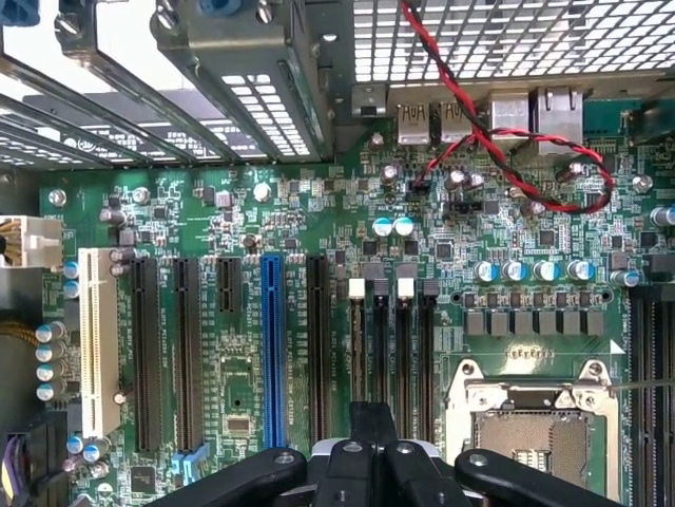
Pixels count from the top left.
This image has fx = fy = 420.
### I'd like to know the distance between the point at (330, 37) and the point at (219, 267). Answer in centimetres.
10.9 centimetres.

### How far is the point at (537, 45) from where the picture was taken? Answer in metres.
0.128 metres.

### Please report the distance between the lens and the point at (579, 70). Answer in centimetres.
14.6 centimetres.

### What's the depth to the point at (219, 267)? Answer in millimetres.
187 millimetres.

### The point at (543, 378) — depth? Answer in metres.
0.188 metres.

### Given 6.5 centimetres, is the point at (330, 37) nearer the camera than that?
No.

